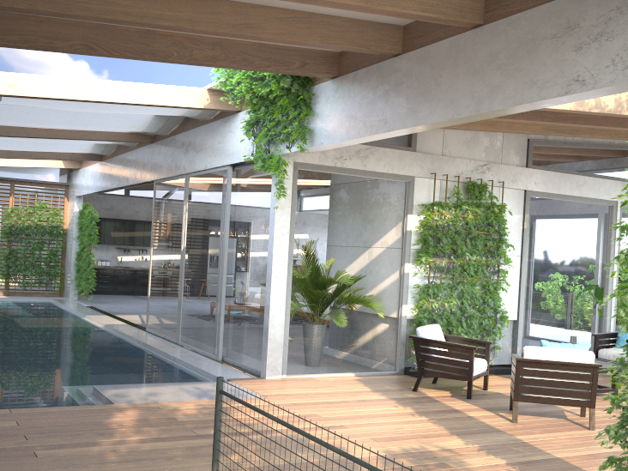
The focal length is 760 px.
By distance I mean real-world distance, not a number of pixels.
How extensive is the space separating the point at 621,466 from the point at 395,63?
13.3 ft

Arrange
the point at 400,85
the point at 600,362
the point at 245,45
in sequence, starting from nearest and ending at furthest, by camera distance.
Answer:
the point at 400,85
the point at 245,45
the point at 600,362

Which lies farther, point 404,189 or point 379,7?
point 404,189

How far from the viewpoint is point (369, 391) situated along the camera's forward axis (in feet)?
28.4

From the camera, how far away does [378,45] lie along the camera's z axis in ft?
22.6

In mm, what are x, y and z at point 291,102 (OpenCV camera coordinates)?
(-251, -1474, 8494)

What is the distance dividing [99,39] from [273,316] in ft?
12.6

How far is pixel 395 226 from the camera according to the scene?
10075 millimetres

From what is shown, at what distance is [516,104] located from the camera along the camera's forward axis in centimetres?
559

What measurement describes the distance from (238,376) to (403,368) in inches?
88.0

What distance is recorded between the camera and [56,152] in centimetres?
1735

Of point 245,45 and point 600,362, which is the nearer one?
point 245,45

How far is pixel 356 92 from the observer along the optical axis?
7652mm

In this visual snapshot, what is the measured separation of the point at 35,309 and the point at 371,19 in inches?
523

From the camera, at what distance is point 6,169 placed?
20.4 meters

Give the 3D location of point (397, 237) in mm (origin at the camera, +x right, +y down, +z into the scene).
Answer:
(1113, 24, 10095)

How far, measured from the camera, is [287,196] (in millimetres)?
9271

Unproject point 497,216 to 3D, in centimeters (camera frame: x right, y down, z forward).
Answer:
(260, -27, 1074)

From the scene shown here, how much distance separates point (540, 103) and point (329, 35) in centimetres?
207

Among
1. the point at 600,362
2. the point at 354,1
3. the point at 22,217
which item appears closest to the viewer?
the point at 354,1

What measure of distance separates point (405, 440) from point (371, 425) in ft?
1.88

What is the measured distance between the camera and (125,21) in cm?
585
